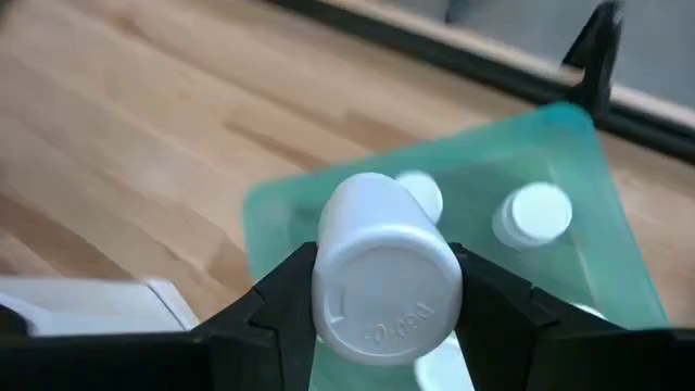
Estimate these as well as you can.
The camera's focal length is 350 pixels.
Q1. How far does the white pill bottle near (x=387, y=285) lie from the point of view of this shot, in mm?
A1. 85 mm

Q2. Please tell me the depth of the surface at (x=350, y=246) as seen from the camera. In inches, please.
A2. 3.3 in

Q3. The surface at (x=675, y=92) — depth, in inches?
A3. 10.6 in

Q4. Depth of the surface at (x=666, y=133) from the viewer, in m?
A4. 0.264 m

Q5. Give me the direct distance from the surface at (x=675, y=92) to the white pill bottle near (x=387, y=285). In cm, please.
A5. 31.9 cm

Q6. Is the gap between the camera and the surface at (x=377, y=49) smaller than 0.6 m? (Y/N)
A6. Y

